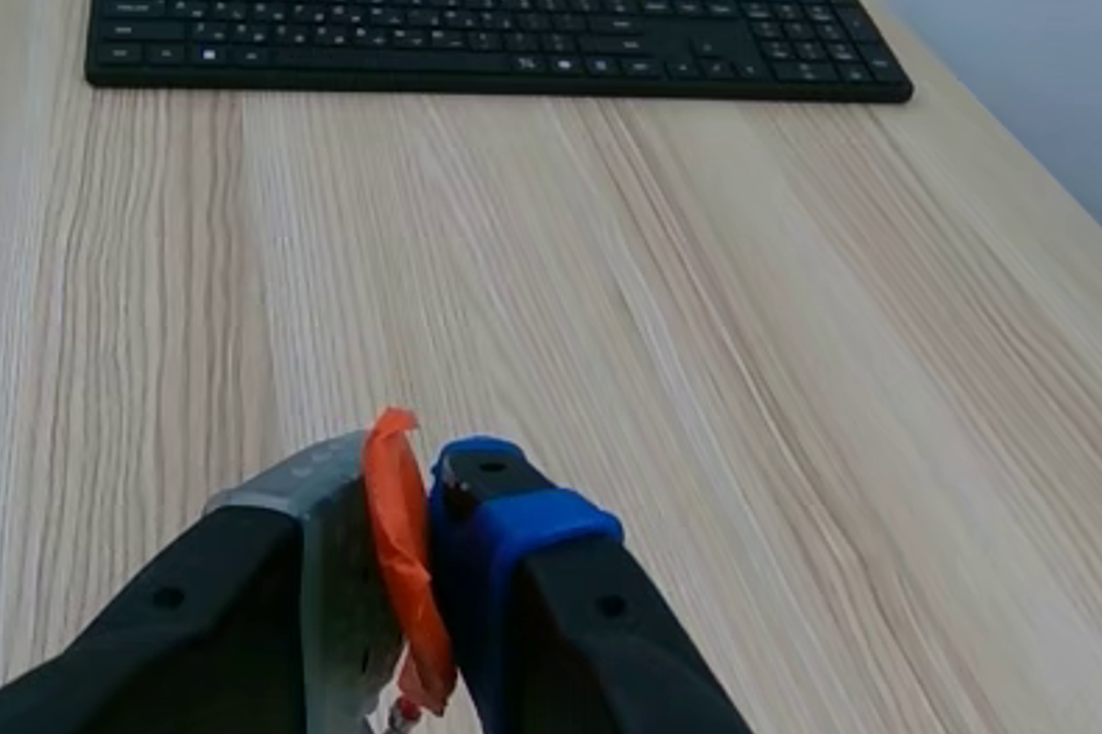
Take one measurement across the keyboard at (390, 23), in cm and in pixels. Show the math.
Real size ≈ 40.6 cm
Opposite edges: (91, 14), (882, 39)
Size in the image = √((882 - 91)² + (39 - 14)²) = 791 px
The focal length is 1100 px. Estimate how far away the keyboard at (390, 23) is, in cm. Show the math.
Distance from the camera = focal length × real size / size in the image = 1100 × 40.6 / 791 = 56.5 cm
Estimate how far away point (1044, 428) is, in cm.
41.0
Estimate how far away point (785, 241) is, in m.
0.474
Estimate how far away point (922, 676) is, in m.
0.328
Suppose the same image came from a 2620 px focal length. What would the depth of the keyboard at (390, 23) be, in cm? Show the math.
Distance from the camera = focal length × real size / size in the image = 2620 × 40.6 / 791 = 134.5 cm
